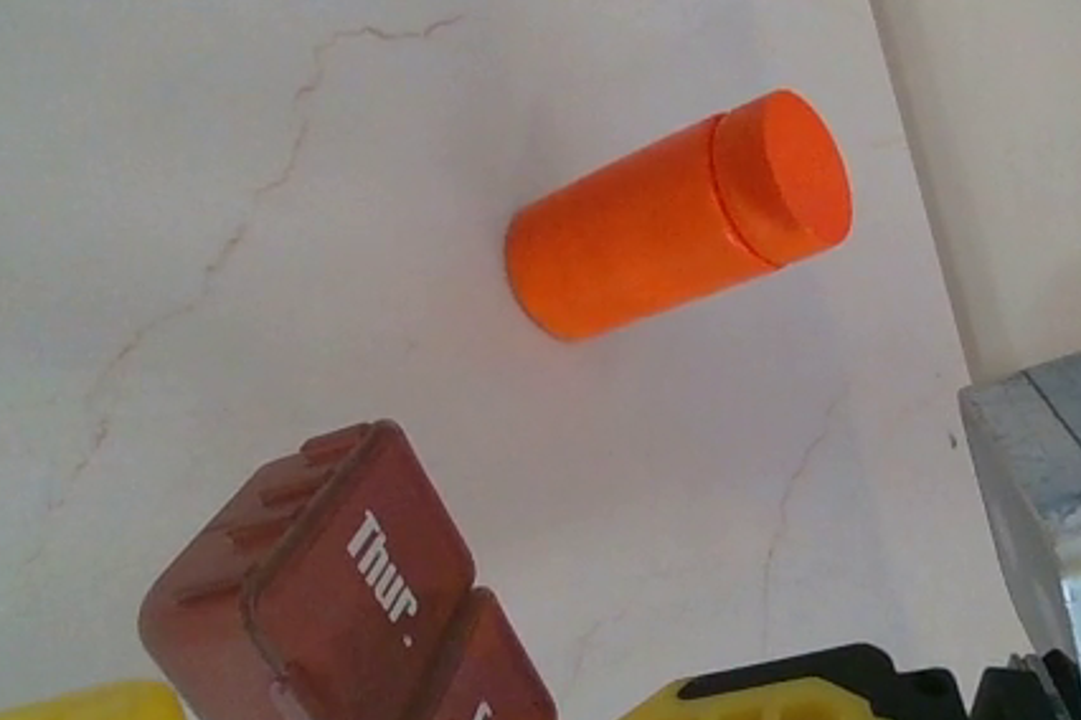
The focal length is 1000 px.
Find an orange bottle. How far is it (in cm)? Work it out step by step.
Location: (671, 224)
Endpoints: (512, 286), (842, 155)
Size in the image = sqrt((842 - 512)^2 + (286 - 155)^2) = 355 px
True size: about 11.8 cm
Distance = focal length * true size / size in the image = 1000 * 11.8 / 355 = 33.2 cm
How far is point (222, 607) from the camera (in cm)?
9.7
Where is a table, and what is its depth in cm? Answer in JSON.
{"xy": [163, 54], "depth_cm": 26.2}
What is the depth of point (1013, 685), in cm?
16.5
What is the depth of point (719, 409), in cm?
42.4
